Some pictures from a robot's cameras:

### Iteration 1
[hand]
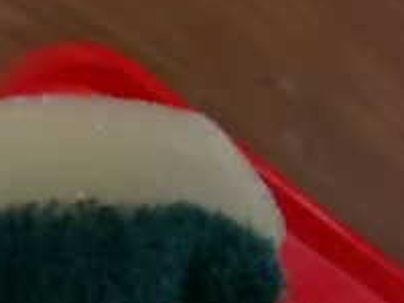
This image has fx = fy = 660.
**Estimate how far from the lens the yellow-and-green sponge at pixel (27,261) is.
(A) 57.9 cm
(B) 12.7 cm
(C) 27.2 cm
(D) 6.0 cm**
(D) 6.0 cm

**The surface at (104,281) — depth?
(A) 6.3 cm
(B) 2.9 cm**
(A) 6.3 cm

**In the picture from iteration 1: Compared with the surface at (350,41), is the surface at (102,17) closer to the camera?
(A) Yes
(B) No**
(A) Yes


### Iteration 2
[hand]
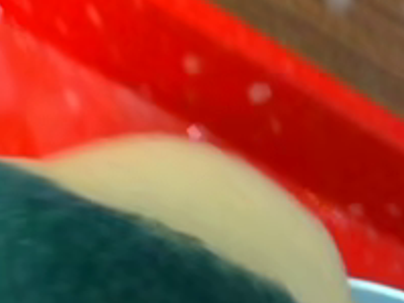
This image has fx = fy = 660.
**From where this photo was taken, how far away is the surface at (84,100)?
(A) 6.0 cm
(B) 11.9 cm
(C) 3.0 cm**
(B) 11.9 cm

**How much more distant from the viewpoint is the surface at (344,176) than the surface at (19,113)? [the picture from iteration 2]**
2.7 cm


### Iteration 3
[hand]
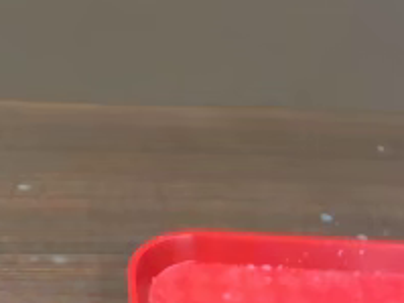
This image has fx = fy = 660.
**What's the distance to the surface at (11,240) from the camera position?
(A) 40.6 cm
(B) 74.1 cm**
(A) 40.6 cm

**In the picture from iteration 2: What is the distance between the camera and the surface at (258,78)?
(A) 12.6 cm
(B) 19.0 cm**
(A) 12.6 cm

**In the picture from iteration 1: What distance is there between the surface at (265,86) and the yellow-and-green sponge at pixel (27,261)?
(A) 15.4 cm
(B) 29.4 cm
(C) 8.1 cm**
(B) 29.4 cm

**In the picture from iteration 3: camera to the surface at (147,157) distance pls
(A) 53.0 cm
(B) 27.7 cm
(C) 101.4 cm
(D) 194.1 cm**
(A) 53.0 cm

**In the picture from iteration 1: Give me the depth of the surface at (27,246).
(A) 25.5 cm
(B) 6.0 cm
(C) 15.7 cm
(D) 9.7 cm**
(B) 6.0 cm

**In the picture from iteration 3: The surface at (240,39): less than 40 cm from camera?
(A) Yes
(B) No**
(B) No

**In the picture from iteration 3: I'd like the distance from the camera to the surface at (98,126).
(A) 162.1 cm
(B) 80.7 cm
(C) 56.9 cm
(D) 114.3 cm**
(C) 56.9 cm

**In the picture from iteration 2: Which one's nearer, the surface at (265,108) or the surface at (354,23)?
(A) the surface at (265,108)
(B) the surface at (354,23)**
(A) the surface at (265,108)

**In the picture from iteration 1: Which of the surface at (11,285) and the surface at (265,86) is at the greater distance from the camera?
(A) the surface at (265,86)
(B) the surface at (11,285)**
(A) the surface at (265,86)

